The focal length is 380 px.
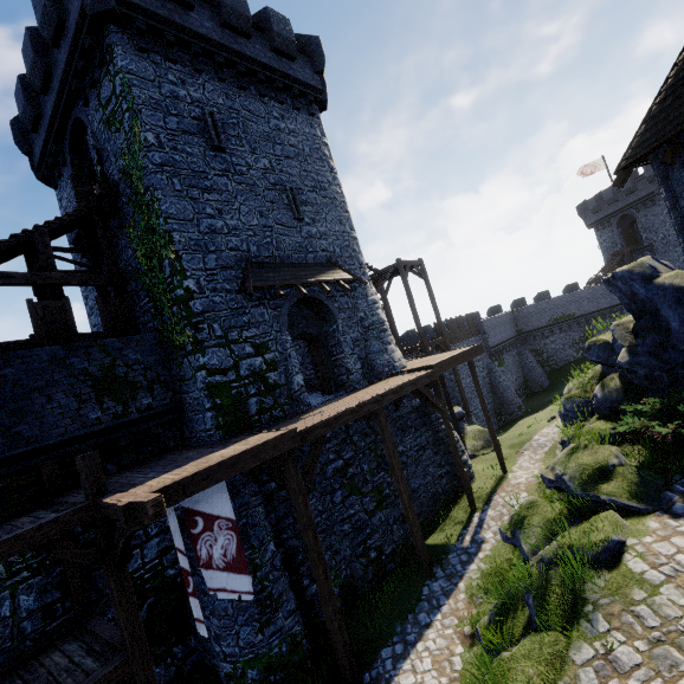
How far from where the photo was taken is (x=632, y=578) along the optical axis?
6817mm

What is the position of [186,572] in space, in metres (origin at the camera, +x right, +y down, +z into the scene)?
(-2.93, 4.31, 7.03)

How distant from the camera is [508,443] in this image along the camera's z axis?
76.9ft

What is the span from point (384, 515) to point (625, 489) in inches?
296

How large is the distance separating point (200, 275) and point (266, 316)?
2685mm

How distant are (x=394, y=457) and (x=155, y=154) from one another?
1235 centimetres

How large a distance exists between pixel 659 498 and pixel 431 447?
9154mm

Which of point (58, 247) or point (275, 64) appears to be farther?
point (275, 64)

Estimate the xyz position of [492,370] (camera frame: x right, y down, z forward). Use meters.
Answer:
(13.26, 2.55, 34.12)

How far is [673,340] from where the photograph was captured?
11231mm

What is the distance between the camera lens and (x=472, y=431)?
2423 centimetres

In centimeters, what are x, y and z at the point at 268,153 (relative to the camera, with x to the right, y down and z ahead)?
(-311, -784, 1553)

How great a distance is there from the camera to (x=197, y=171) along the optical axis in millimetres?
12791

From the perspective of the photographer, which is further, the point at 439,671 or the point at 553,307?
the point at 553,307

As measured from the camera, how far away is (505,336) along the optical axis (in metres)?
38.0

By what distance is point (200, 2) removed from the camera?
14128 millimetres

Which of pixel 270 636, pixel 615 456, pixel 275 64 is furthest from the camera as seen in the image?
pixel 275 64

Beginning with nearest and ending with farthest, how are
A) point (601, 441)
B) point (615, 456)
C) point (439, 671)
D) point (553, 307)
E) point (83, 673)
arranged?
1. point (83, 673)
2. point (439, 671)
3. point (615, 456)
4. point (601, 441)
5. point (553, 307)

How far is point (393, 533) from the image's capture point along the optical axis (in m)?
13.7

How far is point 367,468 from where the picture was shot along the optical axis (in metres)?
14.3

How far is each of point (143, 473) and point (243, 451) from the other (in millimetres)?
3044

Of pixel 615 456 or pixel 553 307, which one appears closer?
pixel 615 456

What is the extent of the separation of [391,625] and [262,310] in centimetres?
1021
